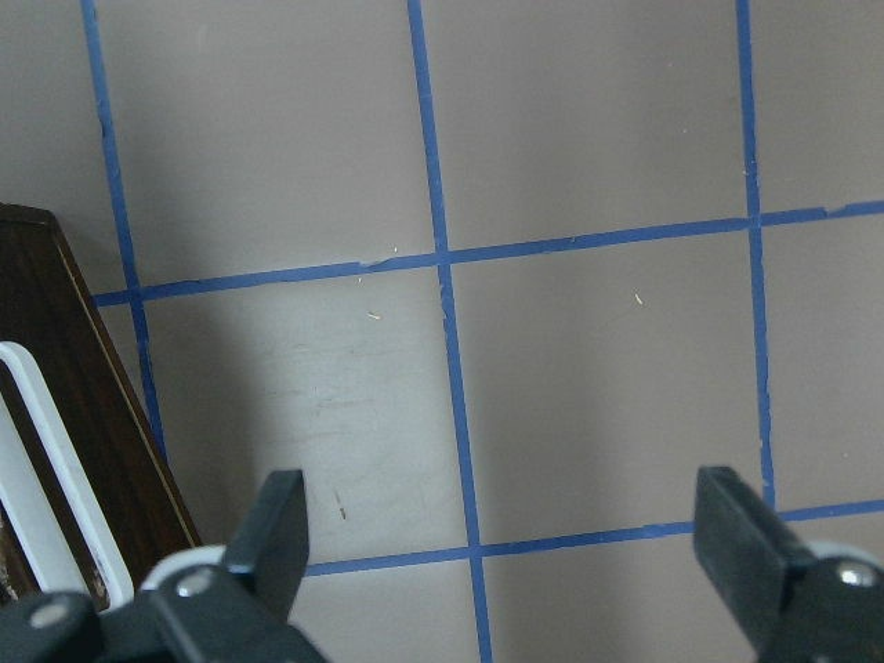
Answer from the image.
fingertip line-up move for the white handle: 9.1 inches left and 3.7 inches down
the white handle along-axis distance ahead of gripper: 6.0 inches
